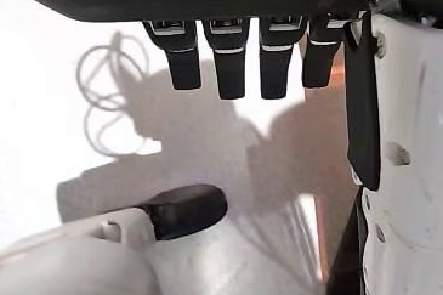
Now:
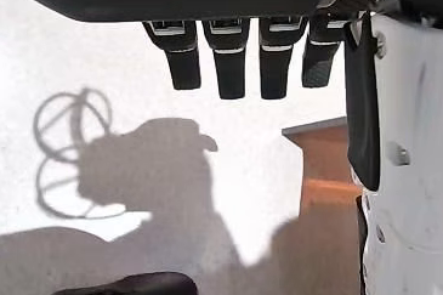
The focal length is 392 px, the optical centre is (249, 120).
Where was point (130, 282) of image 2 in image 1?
[164, 196]
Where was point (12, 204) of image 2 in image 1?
[38, 152]
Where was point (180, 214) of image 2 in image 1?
[192, 128]
